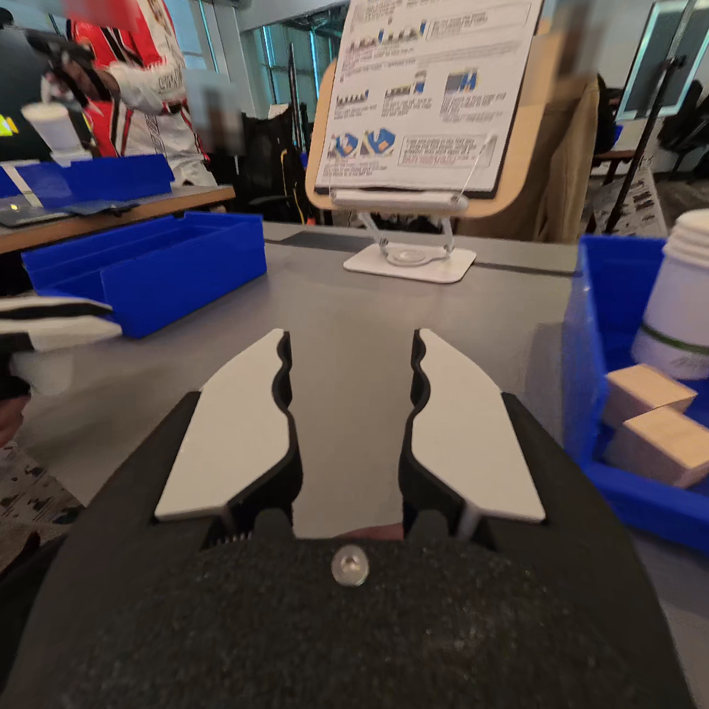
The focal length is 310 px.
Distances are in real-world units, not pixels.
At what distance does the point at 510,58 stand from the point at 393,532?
548mm

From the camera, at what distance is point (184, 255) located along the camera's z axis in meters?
0.436

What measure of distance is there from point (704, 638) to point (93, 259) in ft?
2.500

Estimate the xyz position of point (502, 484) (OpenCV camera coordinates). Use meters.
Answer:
(0.032, 0.028, 0.066)

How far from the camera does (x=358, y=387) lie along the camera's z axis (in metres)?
0.312

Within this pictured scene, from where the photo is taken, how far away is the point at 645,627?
0.046m

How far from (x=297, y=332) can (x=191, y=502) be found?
355mm

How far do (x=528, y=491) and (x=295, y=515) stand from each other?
0.184 meters

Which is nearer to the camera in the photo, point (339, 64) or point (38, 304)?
point (38, 304)

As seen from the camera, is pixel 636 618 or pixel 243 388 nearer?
pixel 636 618

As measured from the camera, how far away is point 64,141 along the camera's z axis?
0.770 meters

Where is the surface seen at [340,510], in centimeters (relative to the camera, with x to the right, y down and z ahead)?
(-0.9, 10.8, 21.1)

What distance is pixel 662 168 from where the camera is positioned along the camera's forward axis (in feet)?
14.497

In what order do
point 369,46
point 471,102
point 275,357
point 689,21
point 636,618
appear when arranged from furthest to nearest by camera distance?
point 689,21
point 369,46
point 471,102
point 275,357
point 636,618

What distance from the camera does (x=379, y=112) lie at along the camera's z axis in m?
0.458

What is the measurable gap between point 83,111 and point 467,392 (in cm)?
128.8

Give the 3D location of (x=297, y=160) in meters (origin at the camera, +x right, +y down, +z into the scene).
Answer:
(-0.312, -1.071, 1.696)

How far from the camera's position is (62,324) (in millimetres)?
232

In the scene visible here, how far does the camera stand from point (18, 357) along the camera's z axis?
8.75 inches

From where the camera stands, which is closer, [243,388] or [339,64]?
[243,388]

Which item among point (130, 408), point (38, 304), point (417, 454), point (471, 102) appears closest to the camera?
point (417, 454)

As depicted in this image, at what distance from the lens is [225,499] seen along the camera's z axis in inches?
2.46
